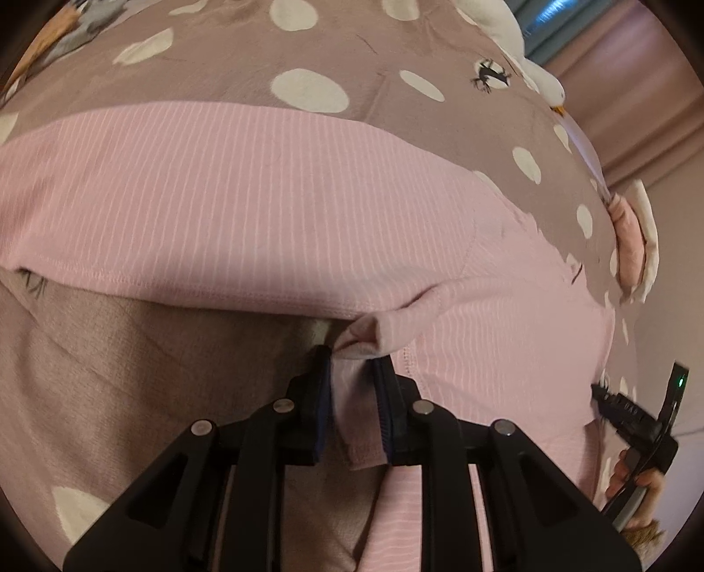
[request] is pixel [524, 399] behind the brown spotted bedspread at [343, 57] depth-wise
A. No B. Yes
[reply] A
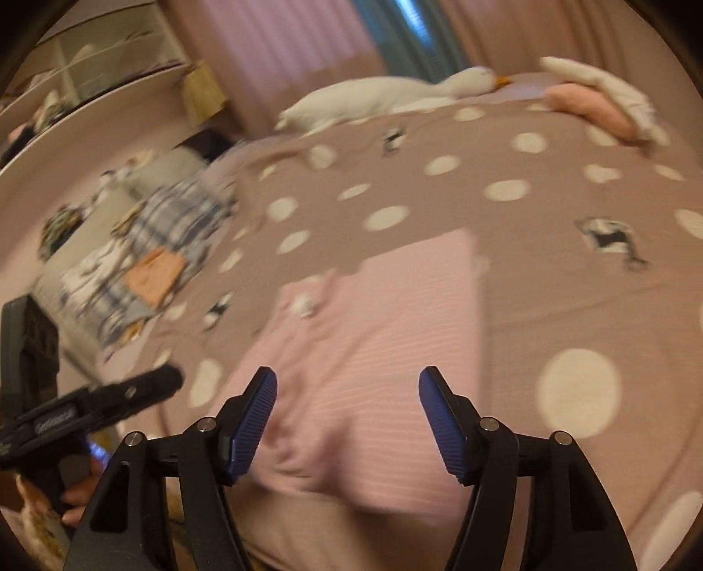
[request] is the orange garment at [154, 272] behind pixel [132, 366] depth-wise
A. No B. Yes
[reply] B
